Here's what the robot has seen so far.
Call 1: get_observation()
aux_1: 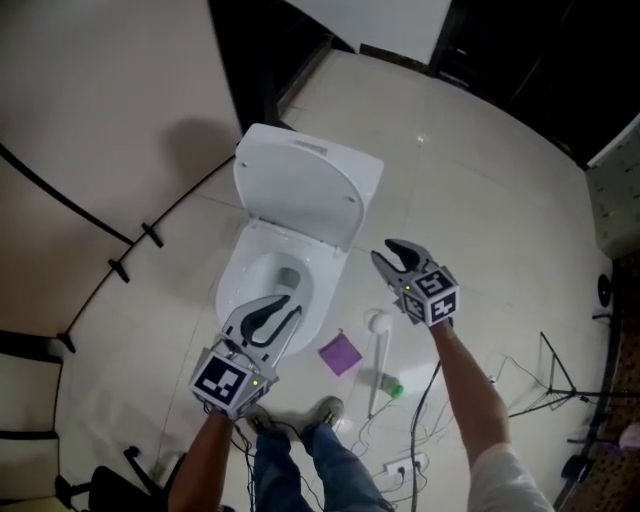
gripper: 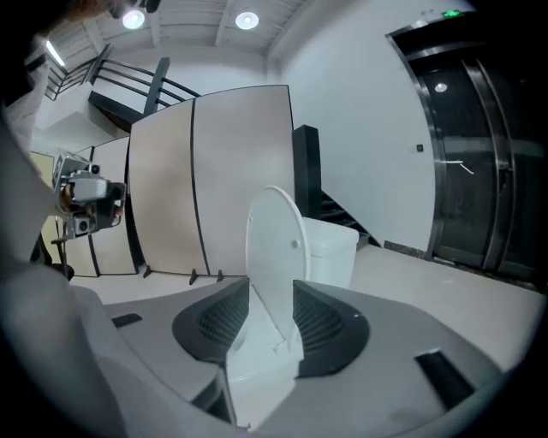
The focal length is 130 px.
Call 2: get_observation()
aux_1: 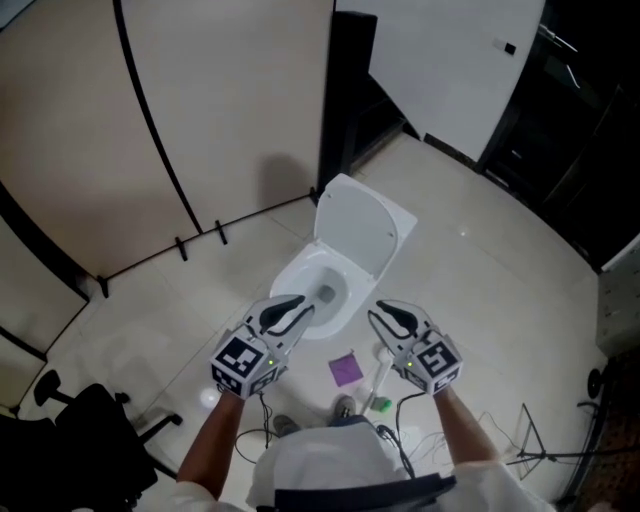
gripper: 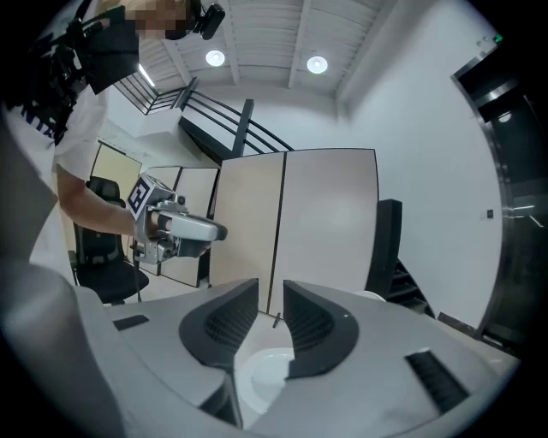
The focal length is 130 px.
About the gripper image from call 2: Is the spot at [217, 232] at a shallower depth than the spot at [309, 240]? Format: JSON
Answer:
{"value": true}
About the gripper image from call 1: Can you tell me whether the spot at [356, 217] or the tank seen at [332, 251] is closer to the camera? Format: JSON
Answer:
{"value": "tank seen at [332, 251]"}
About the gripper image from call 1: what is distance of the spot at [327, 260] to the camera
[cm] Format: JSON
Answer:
{"value_cm": 20.6}
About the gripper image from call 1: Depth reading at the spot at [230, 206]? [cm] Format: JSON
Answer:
{"value_cm": 107.1}
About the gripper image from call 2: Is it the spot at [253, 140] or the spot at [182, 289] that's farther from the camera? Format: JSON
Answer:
{"value": "spot at [253, 140]"}
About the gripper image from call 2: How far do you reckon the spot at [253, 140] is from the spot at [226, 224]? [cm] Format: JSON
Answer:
{"value_cm": 212.5}
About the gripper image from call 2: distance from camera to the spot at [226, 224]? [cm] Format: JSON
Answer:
{"value_cm": 153.1}
